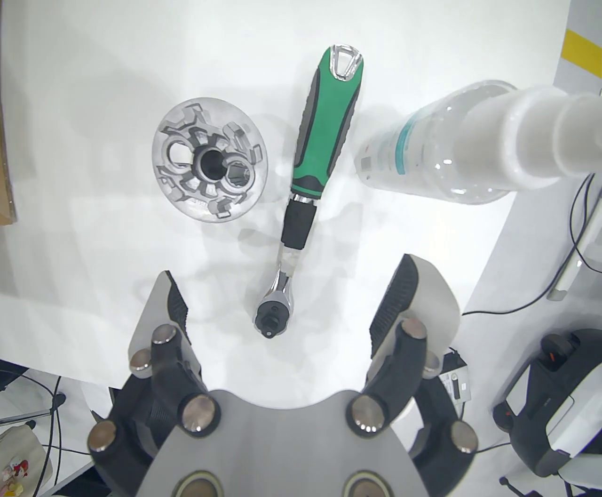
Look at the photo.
(1) I want to know how far the green-handled ratchet wrench at (316, 155) is from the camera.
(A) 50.2 centimeters
(B) 14.0 centimeters
(C) 26.5 centimeters
Solution: B
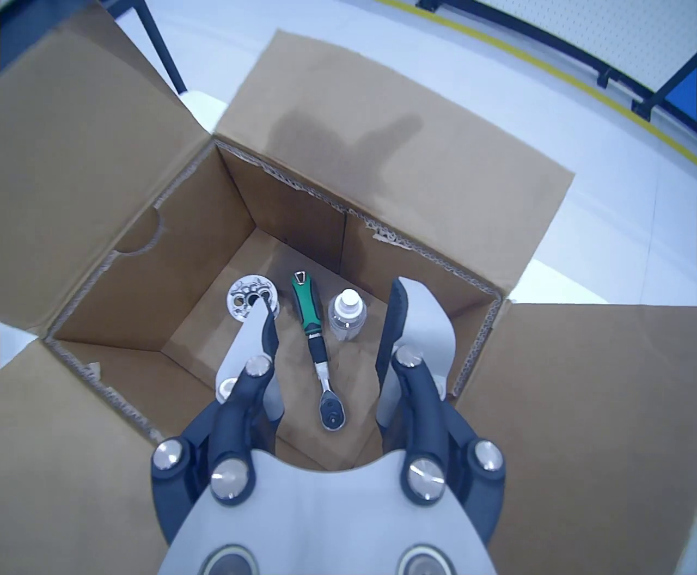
(2) I want to know how far the green handle at (317, 349) is from the camera.
(A) 32.9 centimeters
(B) 68.7 centimeters
Solution: A
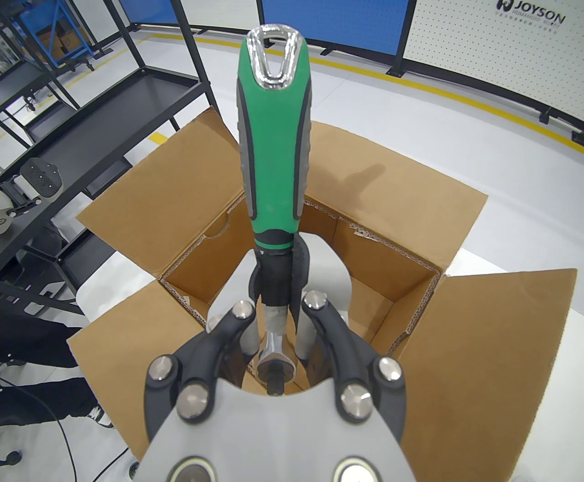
(3) I want to know how far the handle at (274, 137) is from the camera.
(A) 8.4 centimeters
(B) 15.0 centimeters
(C) 4.7 centimeters
(D) 2.6 centimeters
Solution: A
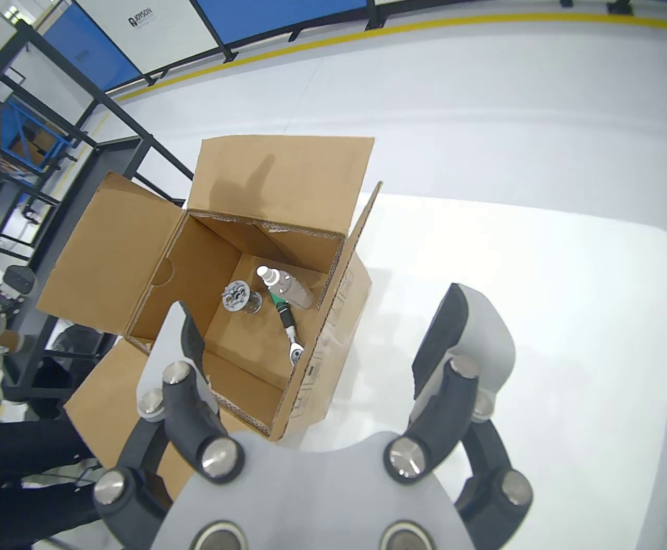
(4) I want to know how far the green-handled ratchet wrench at (286, 325) is from the camera.
(A) 43.9 centimeters
(B) 24.5 centimeters
Solution: A
